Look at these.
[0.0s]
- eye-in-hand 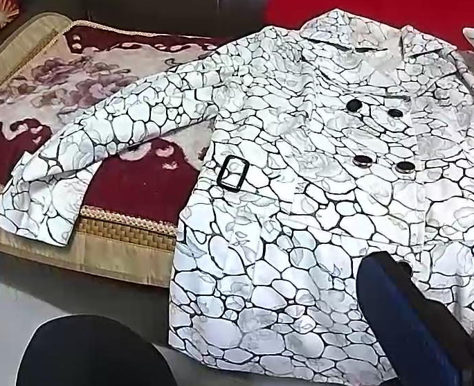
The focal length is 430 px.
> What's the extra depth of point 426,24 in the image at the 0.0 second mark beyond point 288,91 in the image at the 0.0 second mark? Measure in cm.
17.6 cm
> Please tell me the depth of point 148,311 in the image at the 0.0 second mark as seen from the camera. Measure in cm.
72.2 cm
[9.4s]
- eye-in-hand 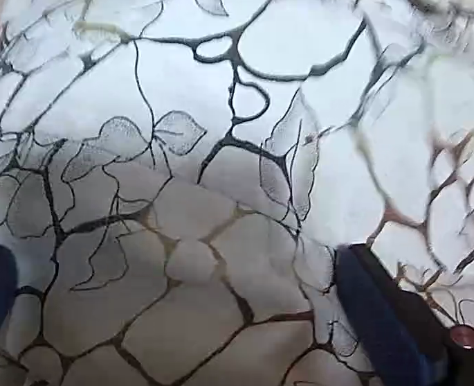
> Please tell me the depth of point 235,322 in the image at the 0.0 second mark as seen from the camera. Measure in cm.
49.2 cm
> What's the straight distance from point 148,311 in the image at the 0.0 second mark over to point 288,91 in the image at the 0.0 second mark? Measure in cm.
43.7 cm
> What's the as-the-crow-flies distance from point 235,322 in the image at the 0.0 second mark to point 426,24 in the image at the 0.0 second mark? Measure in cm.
68.6 cm
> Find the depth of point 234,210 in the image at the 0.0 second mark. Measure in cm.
46.9 cm
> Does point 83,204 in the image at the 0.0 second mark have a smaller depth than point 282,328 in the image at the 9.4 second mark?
no
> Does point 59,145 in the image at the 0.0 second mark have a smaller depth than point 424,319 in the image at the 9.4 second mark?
no
